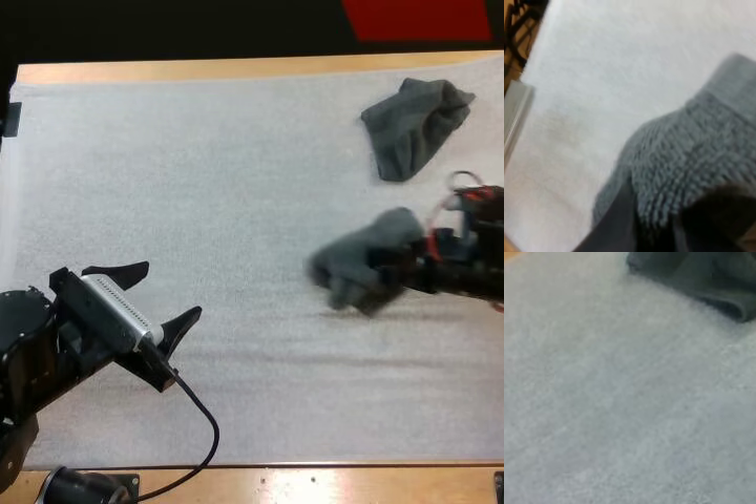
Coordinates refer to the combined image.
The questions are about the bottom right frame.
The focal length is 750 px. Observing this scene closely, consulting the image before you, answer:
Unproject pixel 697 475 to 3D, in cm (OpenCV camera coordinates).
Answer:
(4.0, 5.8, 44.8)

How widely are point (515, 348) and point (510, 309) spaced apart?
0.04m

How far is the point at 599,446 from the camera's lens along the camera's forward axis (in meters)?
0.47

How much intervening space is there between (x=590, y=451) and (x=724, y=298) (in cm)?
15.5

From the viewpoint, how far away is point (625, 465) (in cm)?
46.1

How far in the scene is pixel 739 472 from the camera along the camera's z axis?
44.4 cm

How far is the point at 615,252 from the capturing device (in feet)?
1.99

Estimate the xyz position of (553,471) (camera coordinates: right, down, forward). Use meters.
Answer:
(-0.046, 0.057, 0.466)

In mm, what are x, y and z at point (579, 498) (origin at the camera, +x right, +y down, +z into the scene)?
(-29, 71, 449)

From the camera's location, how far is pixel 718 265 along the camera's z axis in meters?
0.56

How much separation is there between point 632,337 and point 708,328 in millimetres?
55

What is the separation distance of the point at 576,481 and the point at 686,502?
0.07 meters

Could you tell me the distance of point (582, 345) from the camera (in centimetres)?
53.8

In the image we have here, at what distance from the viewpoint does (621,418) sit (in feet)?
1.60

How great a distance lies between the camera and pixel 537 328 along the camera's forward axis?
0.56 meters

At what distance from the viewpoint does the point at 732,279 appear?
0.55 metres

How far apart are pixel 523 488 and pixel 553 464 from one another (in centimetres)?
2.3
